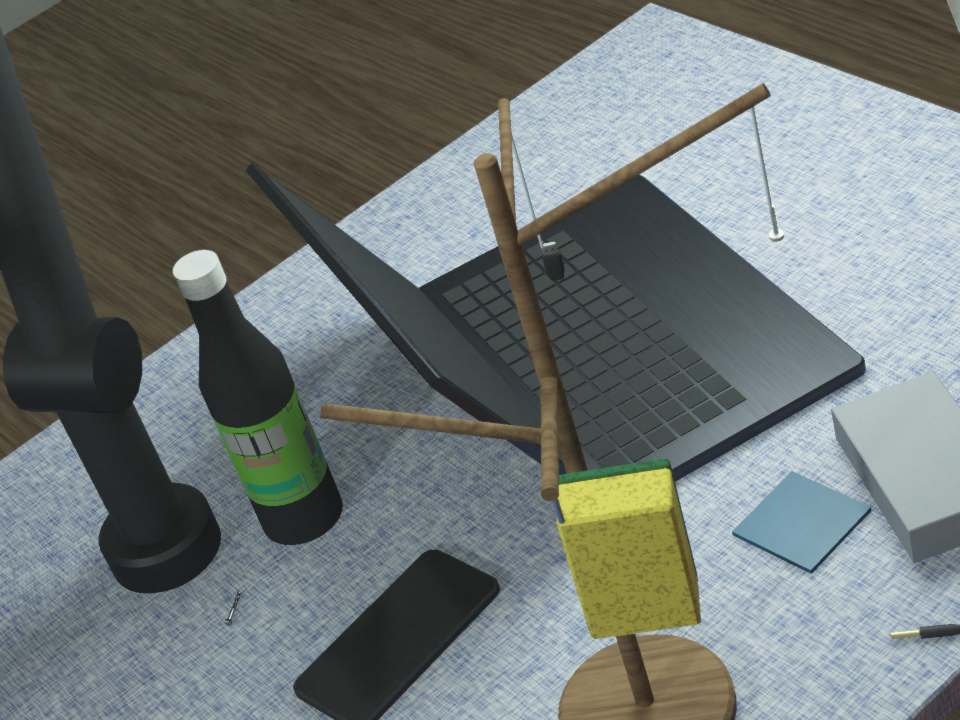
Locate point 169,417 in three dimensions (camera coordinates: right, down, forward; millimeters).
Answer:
(-240, 45, 1517)

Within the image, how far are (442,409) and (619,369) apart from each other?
136 millimetres

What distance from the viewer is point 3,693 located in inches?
52.56

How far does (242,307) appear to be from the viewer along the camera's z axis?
160.2 centimetres

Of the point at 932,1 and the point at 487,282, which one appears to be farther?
the point at 932,1

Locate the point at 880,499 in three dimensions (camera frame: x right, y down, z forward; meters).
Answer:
(0.256, 0.089, 1.254)

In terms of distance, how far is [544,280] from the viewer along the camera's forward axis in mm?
1510

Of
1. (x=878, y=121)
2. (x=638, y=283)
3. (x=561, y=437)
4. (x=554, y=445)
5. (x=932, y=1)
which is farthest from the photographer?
(x=932, y=1)

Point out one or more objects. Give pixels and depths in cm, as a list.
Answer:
- phone (396,638): 127.4 cm
- tile (801,521): 127.0 cm

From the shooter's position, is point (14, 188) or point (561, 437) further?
point (14, 188)

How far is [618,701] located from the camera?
1183 mm

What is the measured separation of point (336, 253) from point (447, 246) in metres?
0.280

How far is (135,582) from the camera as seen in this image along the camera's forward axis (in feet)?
4.474

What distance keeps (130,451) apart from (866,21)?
6.868ft

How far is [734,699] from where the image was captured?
1.167m

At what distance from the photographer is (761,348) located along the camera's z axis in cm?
139.3

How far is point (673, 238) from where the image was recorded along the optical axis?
151.2 centimetres

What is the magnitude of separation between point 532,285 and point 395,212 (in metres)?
0.693
